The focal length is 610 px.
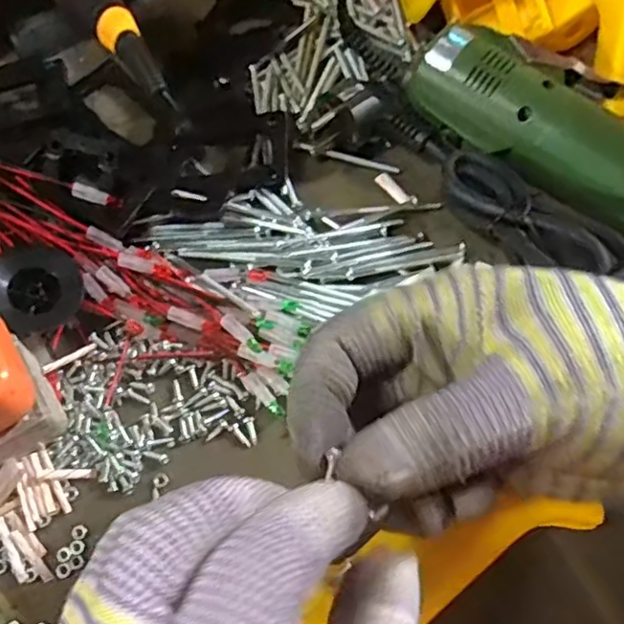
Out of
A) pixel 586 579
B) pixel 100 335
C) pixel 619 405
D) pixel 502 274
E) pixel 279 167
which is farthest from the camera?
pixel 279 167

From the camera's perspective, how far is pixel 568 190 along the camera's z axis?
1.106 feet

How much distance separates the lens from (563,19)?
38.6cm

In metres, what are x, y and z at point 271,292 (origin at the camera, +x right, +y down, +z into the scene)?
(-0.023, -0.008, 0.324)

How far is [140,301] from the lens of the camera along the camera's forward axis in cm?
31.2

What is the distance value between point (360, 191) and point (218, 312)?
0.361ft

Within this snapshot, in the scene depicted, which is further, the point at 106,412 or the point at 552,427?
the point at 106,412

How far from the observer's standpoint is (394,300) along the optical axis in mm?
202

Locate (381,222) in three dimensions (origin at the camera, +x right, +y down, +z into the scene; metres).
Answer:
(0.033, -0.043, 0.345)

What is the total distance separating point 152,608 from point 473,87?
11.90 inches

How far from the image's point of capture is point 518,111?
1.103ft

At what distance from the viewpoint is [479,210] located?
0.32 meters

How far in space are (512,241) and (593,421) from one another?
152 millimetres

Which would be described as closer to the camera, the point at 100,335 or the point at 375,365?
the point at 375,365

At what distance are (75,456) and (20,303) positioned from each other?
0.272ft

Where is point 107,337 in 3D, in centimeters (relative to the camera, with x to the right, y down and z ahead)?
(-11.0, 1.4, 31.5)

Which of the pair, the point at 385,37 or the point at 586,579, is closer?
the point at 586,579

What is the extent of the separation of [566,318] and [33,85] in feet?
1.11

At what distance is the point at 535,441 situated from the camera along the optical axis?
169mm

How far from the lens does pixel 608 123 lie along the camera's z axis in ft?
1.09

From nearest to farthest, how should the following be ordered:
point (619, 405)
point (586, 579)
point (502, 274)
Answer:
point (619, 405) → point (502, 274) → point (586, 579)

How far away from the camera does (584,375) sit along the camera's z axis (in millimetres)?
173

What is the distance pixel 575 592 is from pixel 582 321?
0.516 ft
